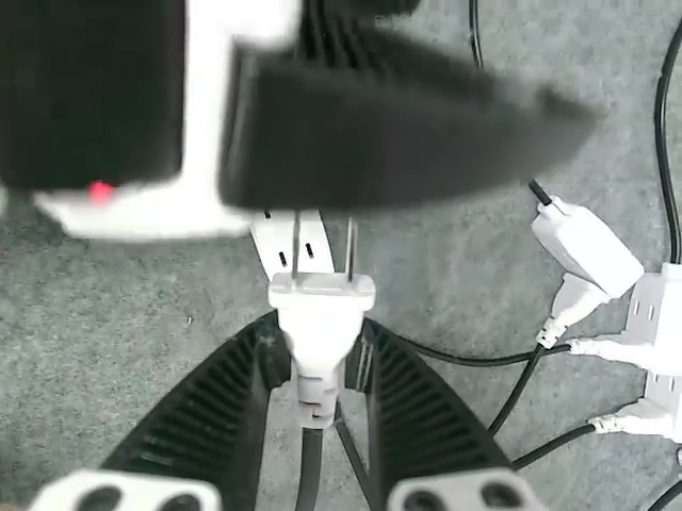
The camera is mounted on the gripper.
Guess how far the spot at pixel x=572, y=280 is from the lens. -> The spot at pixel x=572, y=280 sits about 24.6 cm away.
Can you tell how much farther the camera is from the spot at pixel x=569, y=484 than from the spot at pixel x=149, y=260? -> 7.2 cm behind.
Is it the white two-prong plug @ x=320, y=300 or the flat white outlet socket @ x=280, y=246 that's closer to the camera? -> The white two-prong plug is closer to the camera.
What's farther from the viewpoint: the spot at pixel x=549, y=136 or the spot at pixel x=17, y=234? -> The spot at pixel x=17, y=234, it's more distant.
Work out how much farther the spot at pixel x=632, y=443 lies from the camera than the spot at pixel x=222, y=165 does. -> I'd say 22.1 cm.
